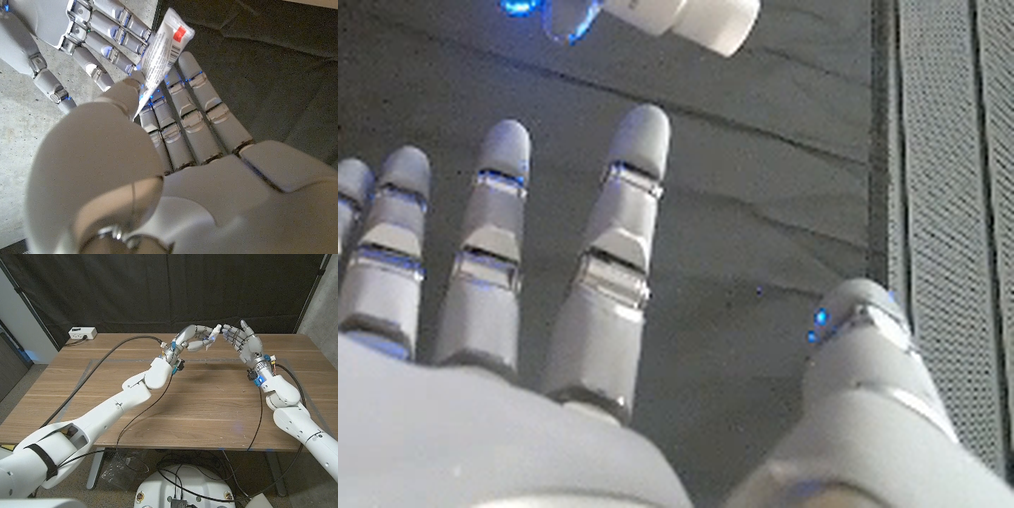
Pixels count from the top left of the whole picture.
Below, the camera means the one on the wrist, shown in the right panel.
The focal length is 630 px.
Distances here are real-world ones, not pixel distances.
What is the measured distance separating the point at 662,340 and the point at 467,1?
1.201ft

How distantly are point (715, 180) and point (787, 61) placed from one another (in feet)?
0.62

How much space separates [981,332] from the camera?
1473 millimetres

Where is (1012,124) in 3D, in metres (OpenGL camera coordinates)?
(0.687, 0.261, -1.546)

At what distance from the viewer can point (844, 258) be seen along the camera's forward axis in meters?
0.83

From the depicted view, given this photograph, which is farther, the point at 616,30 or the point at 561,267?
the point at 616,30

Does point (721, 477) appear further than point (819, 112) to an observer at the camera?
No

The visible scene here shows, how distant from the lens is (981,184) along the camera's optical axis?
1.55 m

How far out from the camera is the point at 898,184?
5.394 ft

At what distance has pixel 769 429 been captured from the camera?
0.73 metres

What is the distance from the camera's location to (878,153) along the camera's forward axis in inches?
34.92

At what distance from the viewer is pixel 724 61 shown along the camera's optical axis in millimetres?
756

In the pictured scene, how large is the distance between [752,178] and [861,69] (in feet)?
0.80

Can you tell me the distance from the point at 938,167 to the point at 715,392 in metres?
1.11

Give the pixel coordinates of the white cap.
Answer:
[727,15]

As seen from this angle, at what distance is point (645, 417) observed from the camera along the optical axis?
64.1 centimetres

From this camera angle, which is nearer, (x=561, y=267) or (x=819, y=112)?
(x=561, y=267)

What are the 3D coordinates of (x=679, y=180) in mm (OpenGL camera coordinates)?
(-3, 73, -696)
